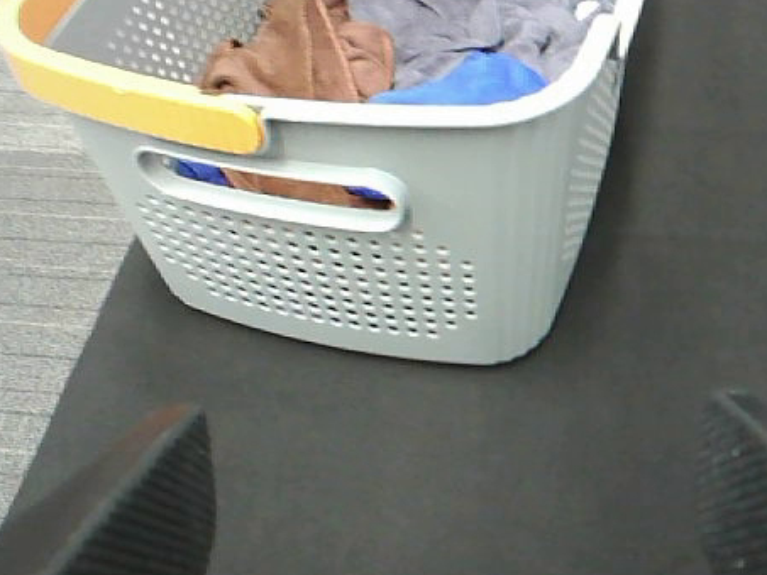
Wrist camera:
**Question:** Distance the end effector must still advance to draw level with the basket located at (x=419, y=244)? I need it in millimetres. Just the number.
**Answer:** 234

